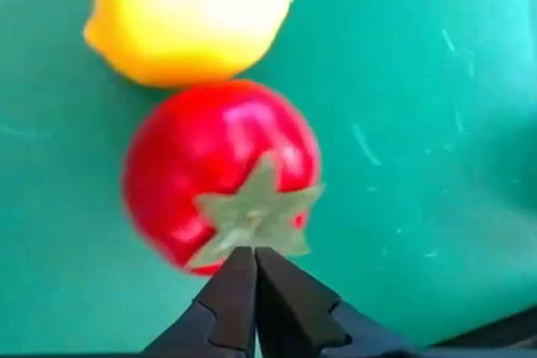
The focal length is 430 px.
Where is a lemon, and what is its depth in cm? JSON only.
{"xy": [190, 9], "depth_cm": 13.1}
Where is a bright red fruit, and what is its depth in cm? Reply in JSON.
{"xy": [222, 189], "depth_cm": 12.8}
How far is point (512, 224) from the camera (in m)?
0.219
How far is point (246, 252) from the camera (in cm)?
10.0
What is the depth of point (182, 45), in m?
0.135
